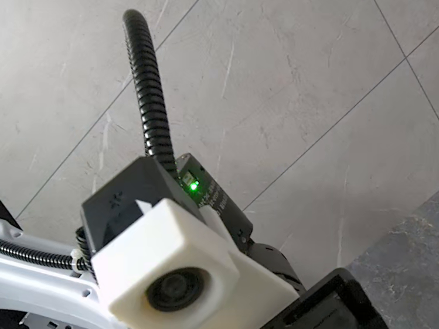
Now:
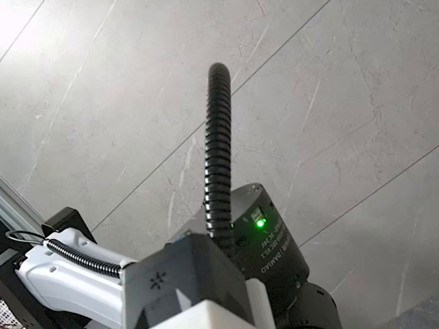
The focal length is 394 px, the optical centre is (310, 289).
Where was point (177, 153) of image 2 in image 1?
[92, 133]
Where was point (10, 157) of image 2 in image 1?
out of view
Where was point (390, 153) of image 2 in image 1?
[312, 113]
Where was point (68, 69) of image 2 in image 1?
out of view
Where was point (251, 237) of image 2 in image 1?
moved
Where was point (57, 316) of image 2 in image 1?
out of view
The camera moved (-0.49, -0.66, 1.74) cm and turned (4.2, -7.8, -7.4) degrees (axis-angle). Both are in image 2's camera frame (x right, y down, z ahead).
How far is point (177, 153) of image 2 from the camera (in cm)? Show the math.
Match in image 1: (92, 133)
Lens distortion: small, but non-square pixels can throw off triangulation
Depth by eye ≈ 64.6 cm
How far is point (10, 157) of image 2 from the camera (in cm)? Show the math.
Match in image 1: out of view, so can't triangulate
Depth by eye ≈ 66.4 cm
